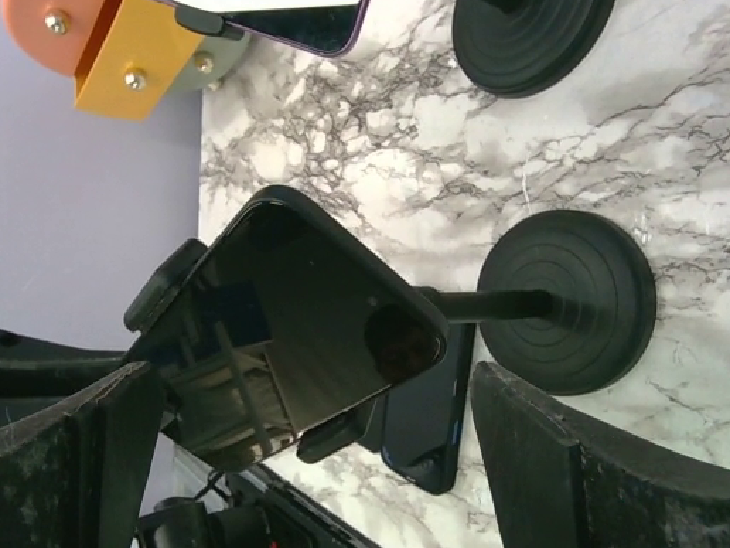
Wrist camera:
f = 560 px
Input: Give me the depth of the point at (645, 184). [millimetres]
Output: The point at (645, 184) sits about 311 mm away.
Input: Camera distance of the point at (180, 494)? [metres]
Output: 0.827 m.
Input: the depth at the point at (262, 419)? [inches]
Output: It's about 7.7 in away.
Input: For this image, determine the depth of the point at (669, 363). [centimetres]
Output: 29.8 cm.
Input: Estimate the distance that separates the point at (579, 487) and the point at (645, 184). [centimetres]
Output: Somewhere around 26.9 cm.
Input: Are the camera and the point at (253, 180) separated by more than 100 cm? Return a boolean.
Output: false
